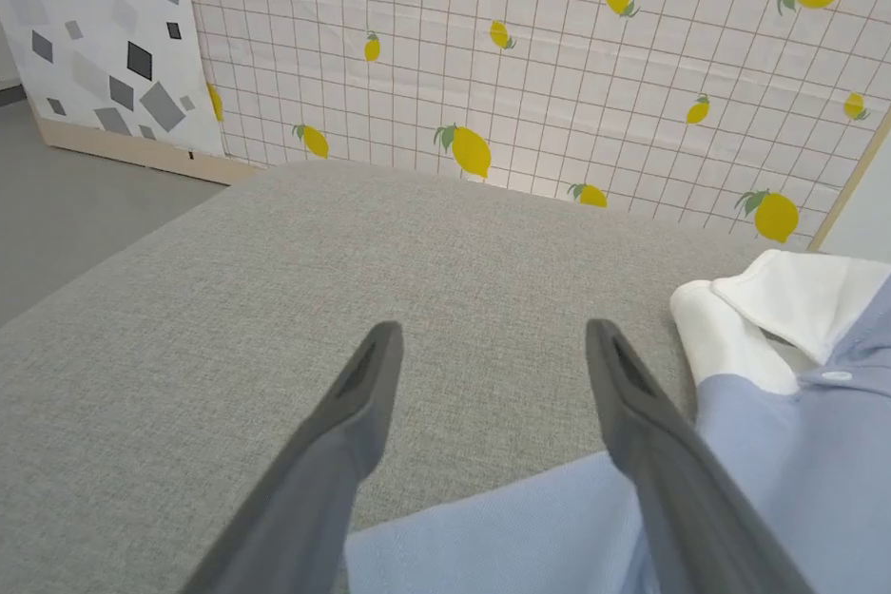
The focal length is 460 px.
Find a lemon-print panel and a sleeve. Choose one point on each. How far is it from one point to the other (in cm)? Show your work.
Lemon-print panel: at (580, 72), depth ≈ 78.5 cm
Sleeve: at (485, 546), depth ≈ 16.5 cm
Difference in the image plane ≈ 50.7 cm
Depth difference = 78.5 - 16.5 = 62.0 cm
Straight-line distance = √(difference in the image plane² + depth difference²) = √(50.7² + 62.0²) = 80.1 cm
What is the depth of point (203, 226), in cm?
33.1
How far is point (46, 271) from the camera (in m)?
0.815
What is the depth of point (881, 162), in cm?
89.2
